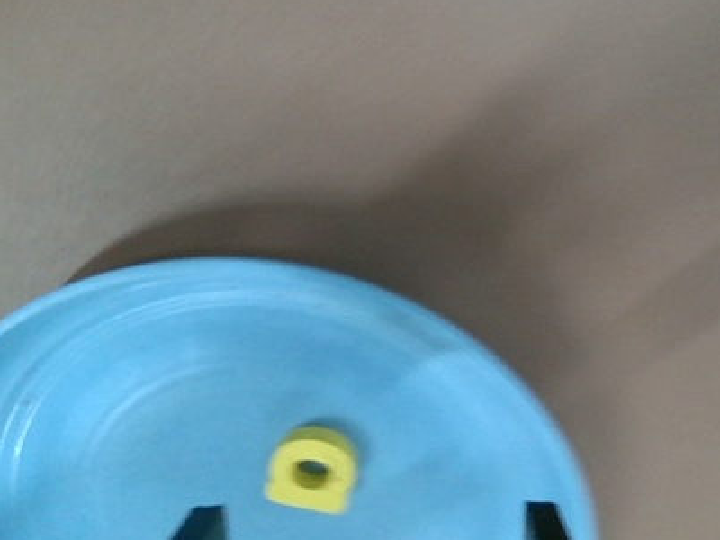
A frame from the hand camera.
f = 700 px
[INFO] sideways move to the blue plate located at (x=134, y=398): 74mm left
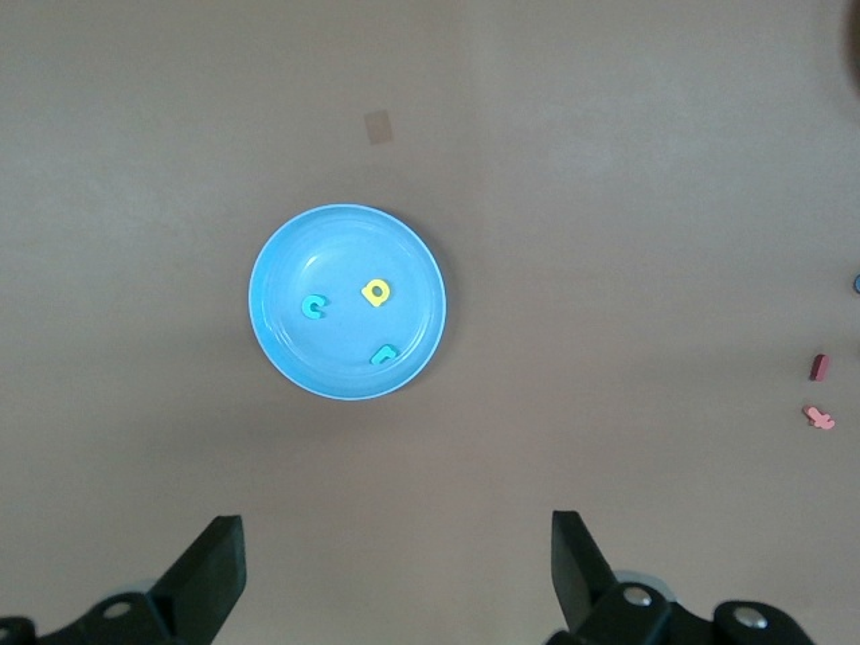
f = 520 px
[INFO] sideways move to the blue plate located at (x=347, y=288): 79mm left
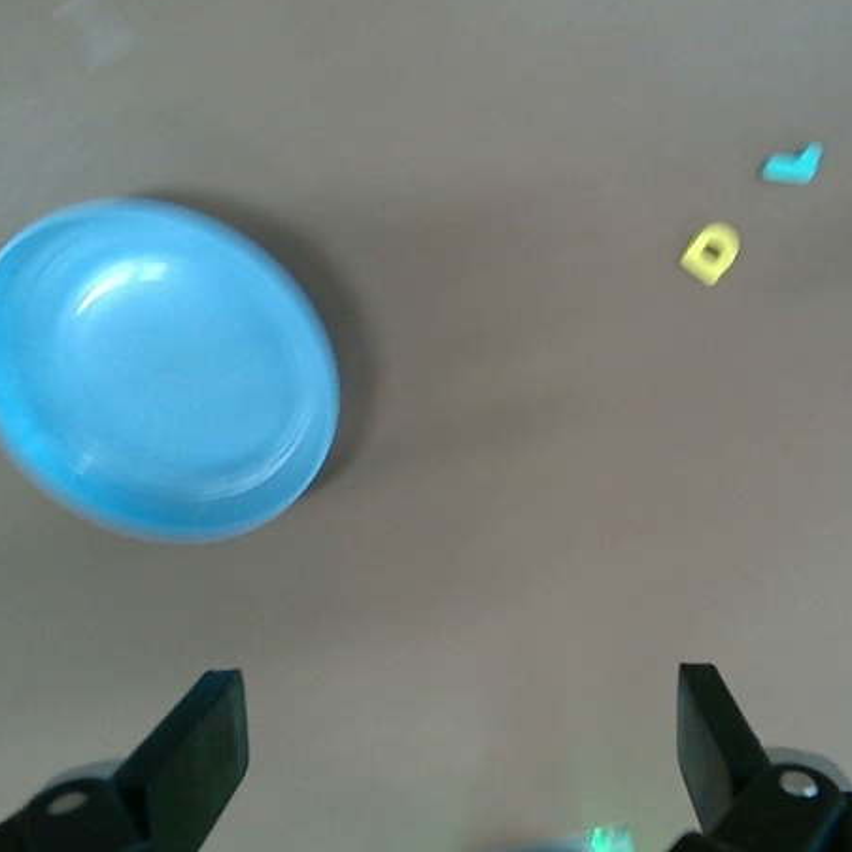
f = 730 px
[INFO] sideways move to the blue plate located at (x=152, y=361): 195mm left
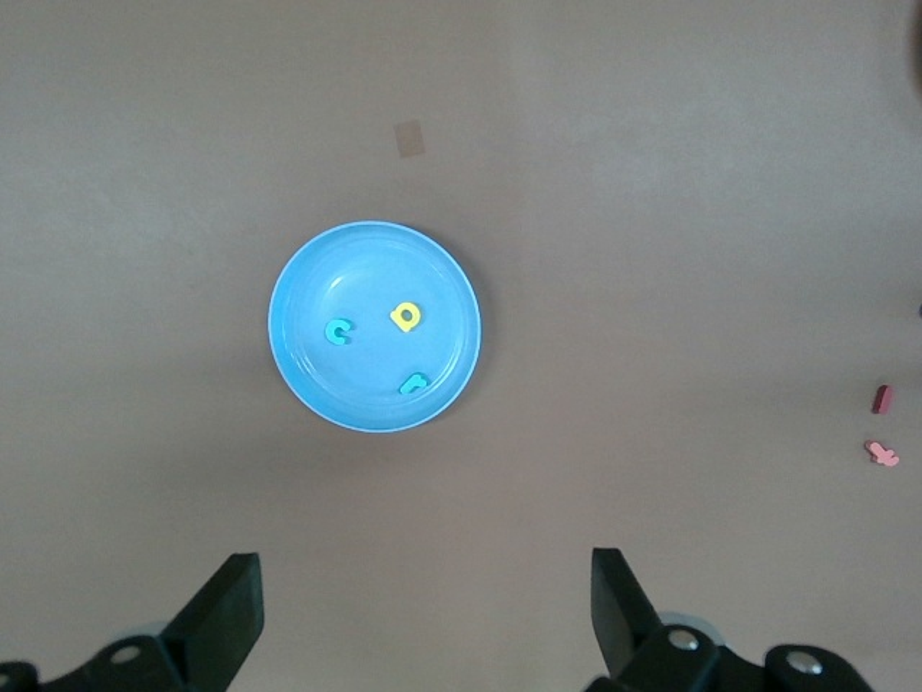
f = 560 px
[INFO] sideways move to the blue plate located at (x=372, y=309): 79mm left
